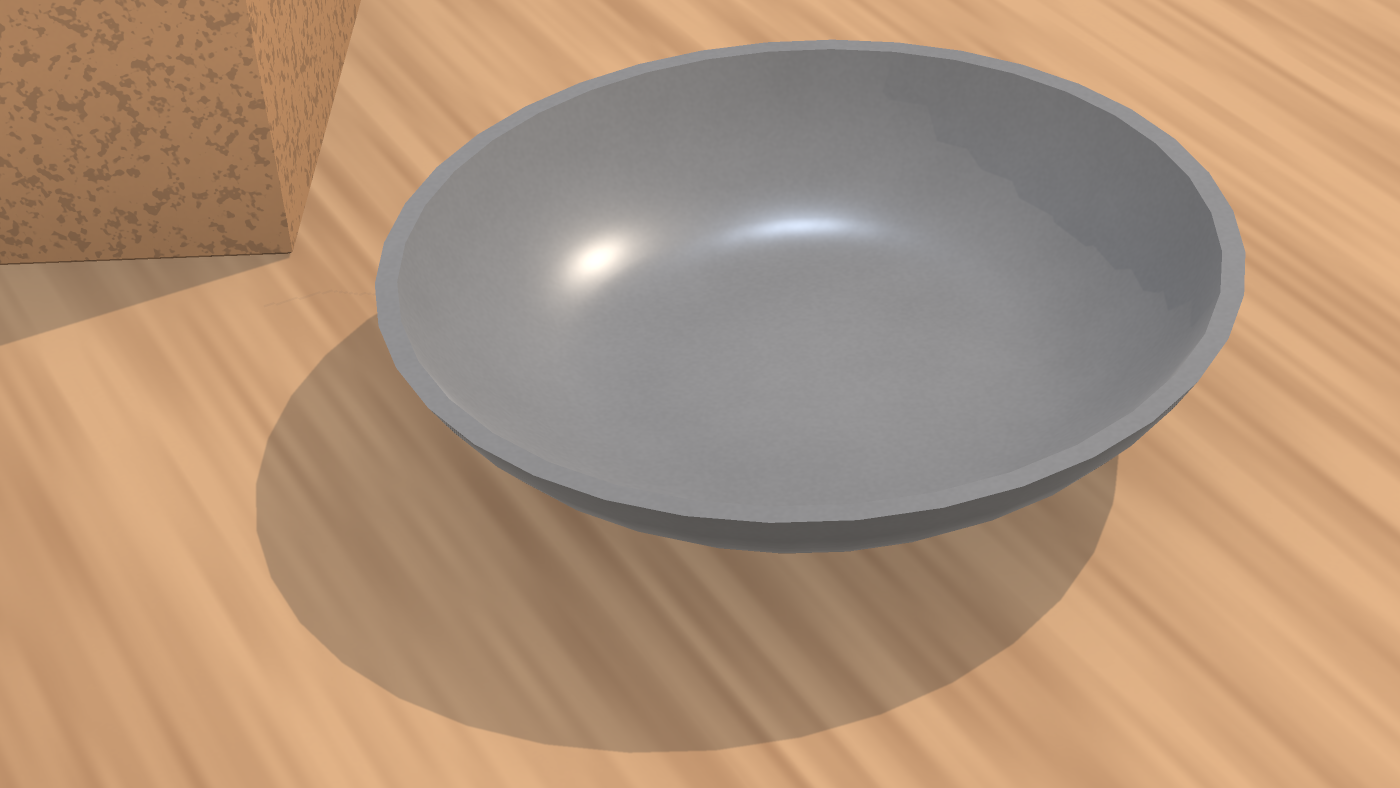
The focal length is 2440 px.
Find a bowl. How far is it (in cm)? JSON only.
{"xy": [810, 291], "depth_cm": 35.6}
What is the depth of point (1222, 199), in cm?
33.0
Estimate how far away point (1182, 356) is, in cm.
31.1
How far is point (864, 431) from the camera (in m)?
0.328
